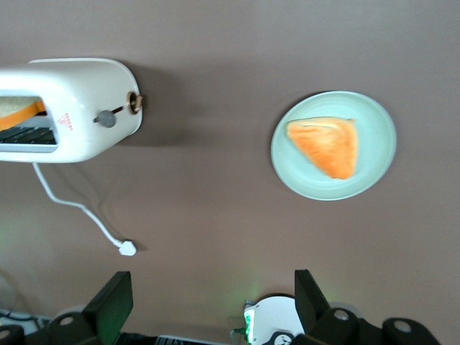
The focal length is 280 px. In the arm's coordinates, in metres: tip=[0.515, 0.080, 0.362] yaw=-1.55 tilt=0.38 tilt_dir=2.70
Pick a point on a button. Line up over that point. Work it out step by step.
Button: at (106, 119)
Going straight down, the gripper lands at: (265, 108)
Offset right in the image ≈ -0.203 m
Offset up in the image ≈ 0.016 m, after correcting for the viewing angle (in raw pixels, the point is below the landing spot)
Image right, in the arm's axes = (cos(yaw), sin(yaw)) = (cos(-1.55), sin(-1.55)) = (0.021, -1.000)
Image up, in the arm's axes = (-sin(yaw), cos(yaw)) = (1.000, 0.021)
Move = offset right * image right + offset up * image up = -0.203 * (0.021, -1.000) + 0.016 * (1.000, 0.021) = (0.012, 0.203) m
New position = tip + move = (0.515, 0.080) + (0.012, 0.203) = (0.527, 0.283) m
Distance to move = sqrt(0.012^2 + 0.203^2) = 0.203 m
Lined up to begin with (within 0.02 m)? 0.203 >= 0.02, so no
